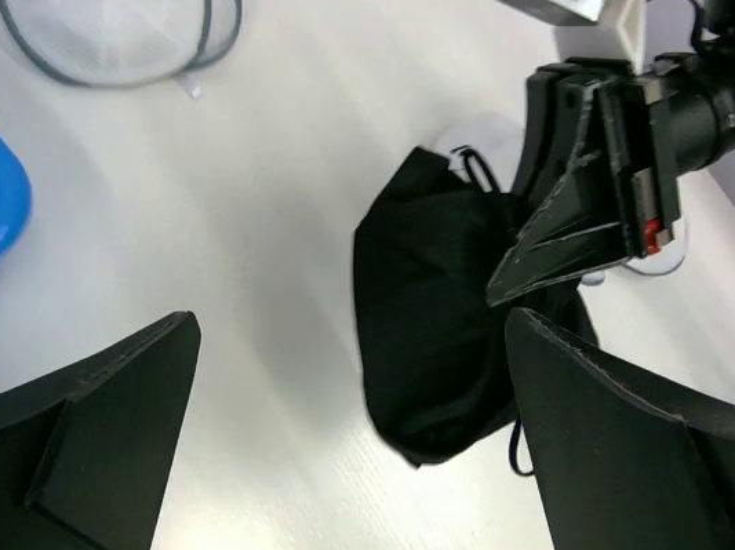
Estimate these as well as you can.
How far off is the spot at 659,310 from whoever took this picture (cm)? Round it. I'd say 60 centimeters.
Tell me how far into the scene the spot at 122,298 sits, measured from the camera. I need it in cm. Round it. Roughly 39 centimeters from the viewpoint.
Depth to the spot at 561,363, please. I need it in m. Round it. Looks like 0.11 meters.
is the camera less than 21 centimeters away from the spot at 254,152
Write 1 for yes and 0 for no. 0
